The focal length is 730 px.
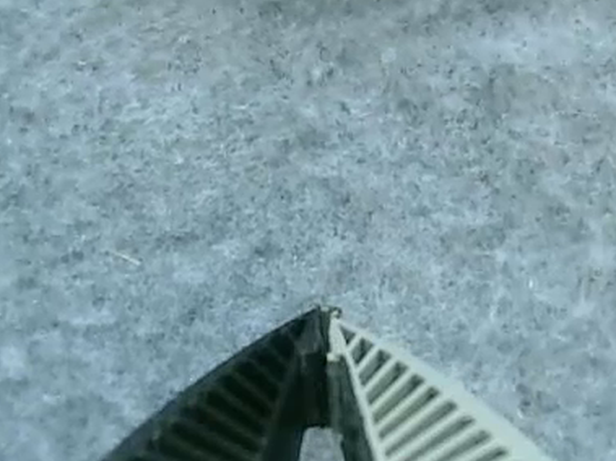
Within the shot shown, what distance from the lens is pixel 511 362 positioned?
13.3 cm

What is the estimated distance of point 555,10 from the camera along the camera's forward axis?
0.450ft

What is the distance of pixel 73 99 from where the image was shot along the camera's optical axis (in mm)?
150

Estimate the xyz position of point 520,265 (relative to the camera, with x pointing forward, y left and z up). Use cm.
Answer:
(13.4, -4.0, -0.7)

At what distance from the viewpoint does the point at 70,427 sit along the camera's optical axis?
0.473 ft

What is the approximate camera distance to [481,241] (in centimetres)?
13.5

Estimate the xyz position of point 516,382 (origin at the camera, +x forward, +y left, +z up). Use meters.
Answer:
(0.132, -0.038, -0.028)

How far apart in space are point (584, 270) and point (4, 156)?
0.376 feet

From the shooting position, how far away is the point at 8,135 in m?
0.15

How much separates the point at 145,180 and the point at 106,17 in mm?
35

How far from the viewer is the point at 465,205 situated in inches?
5.37

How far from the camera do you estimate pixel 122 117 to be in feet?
0.49

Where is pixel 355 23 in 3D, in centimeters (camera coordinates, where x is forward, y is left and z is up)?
(14.3, -0.9, 4.1)

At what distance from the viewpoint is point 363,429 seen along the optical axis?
0.334 feet

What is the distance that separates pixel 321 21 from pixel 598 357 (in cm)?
8.3

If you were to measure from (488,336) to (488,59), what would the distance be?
53mm

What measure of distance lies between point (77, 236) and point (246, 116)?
4.0 centimetres
